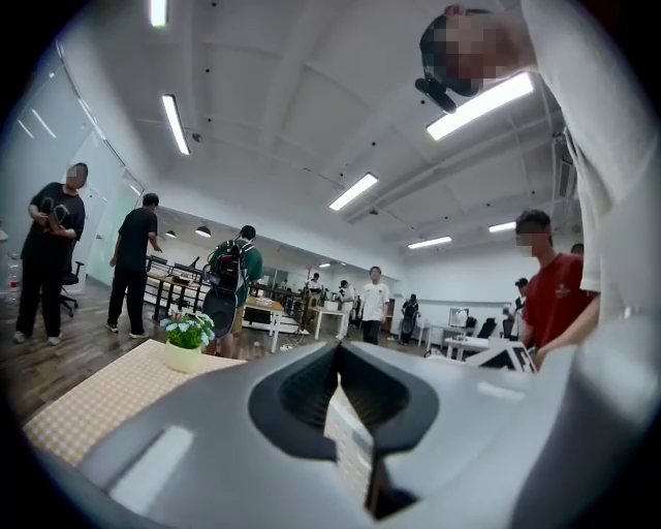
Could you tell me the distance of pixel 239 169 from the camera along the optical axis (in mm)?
3078

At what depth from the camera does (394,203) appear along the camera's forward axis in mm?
3067

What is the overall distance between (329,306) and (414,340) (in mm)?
2991

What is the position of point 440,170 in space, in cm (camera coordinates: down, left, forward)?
(-157.9, -185.4, 212.4)

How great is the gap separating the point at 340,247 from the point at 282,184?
2216mm

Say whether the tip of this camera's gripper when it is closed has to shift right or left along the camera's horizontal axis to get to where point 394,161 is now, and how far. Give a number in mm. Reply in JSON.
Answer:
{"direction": "right", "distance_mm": 1075}

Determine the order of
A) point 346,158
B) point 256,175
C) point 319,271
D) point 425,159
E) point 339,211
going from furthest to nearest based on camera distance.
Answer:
point 319,271 → point 339,211 → point 256,175 → point 346,158 → point 425,159

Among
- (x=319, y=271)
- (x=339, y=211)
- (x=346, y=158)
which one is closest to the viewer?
(x=346, y=158)

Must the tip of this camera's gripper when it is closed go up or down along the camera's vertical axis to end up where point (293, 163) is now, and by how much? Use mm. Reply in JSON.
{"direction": "up", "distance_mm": 1602}

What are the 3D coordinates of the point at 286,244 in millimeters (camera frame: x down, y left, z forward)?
(-429, 1061, 3508)

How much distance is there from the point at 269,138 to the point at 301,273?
379.9cm

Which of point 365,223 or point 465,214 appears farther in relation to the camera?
point 365,223

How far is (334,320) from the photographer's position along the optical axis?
443.3 centimetres

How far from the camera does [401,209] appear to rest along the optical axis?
343.7 centimetres

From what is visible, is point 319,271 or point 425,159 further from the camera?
point 319,271

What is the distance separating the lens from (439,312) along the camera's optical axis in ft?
13.045

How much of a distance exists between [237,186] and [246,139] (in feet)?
3.621

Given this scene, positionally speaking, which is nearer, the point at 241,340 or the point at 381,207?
the point at 241,340

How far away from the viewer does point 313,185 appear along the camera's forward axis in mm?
3411

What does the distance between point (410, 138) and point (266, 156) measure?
270.7 centimetres

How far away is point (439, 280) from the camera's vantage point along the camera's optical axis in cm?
418.8

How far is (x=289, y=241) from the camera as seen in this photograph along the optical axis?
11.576 feet

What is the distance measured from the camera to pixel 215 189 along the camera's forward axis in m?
2.832

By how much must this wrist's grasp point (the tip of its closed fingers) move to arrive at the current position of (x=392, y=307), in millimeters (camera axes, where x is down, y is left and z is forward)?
(1540, -2153, 5121)

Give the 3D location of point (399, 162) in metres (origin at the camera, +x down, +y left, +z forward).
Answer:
(-1.765, -1.175, 2.341)

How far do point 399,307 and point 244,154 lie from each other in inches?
243.11

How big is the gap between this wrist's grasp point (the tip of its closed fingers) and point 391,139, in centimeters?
288.4
